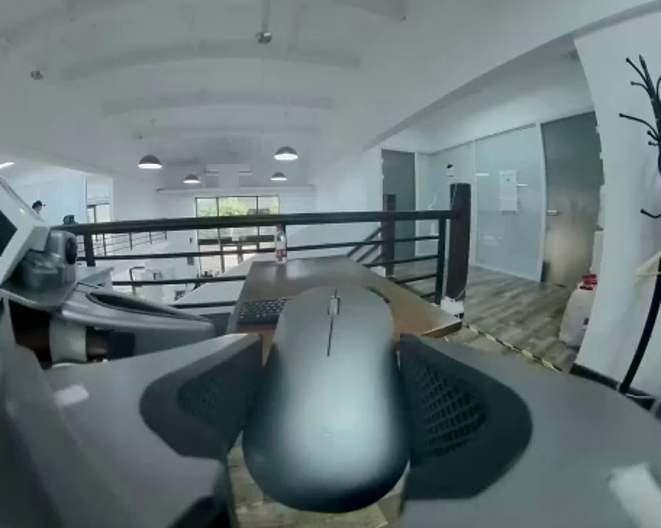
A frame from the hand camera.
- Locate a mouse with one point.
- (x=329, y=390)
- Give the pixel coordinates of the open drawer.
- I can't tell, because I don't see any open drawer.
